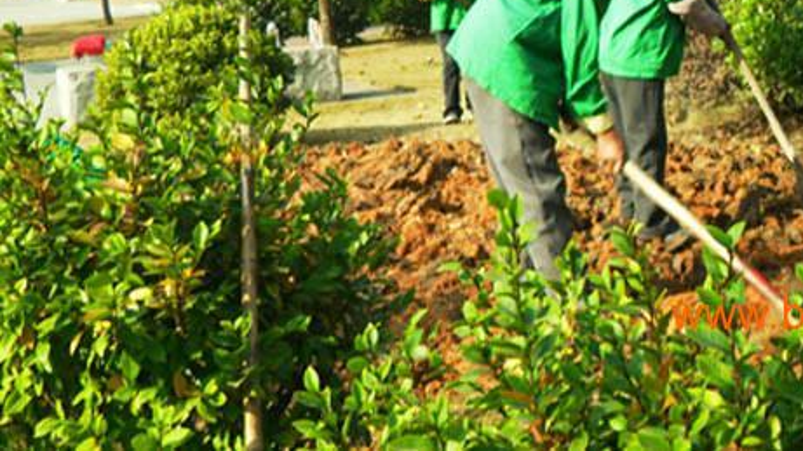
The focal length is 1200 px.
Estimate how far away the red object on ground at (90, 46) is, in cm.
1152.7
